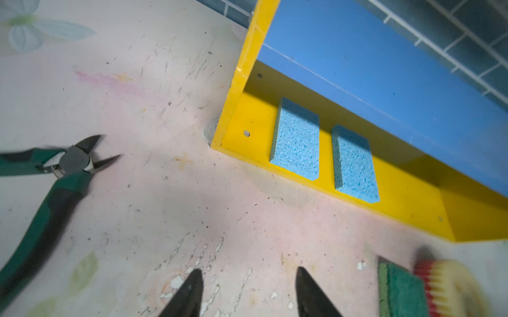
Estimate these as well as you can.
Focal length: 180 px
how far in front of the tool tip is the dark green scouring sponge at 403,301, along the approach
80 millimetres

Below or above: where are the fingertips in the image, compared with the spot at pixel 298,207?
below

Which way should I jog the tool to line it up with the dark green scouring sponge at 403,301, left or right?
right

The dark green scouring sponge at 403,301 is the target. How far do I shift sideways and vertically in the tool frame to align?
216 millimetres to the right, 167 millimetres down

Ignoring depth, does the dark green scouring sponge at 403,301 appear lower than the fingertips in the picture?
yes

